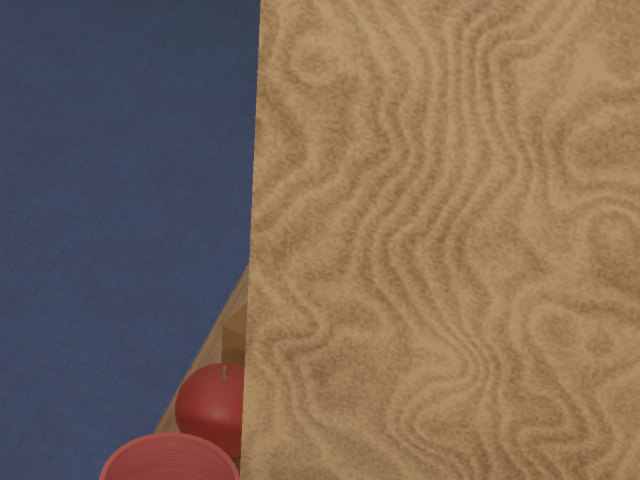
1. what is distance of pixel x=242, y=329 to the camera
approximately 1.55 m
2. From where this photo was taken, how far away is pixel x=172, y=380?
approximately 2.67 m
3. So which is further, pixel x=326, y=197 or pixel x=184, y=358?
pixel x=184, y=358
